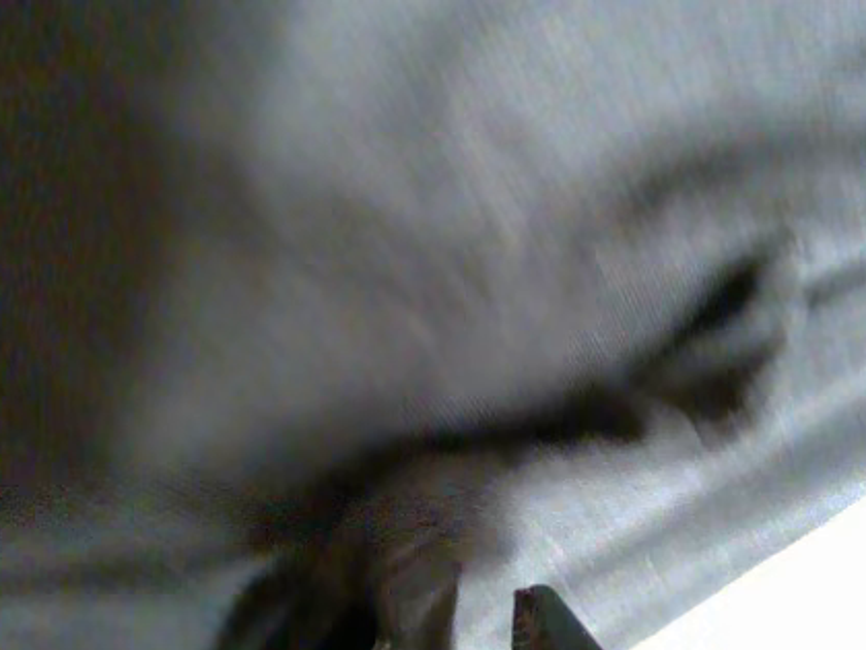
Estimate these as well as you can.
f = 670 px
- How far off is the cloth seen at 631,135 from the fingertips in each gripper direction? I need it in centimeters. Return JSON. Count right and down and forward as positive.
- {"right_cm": 2.2, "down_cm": -6.2, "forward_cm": 1.9}
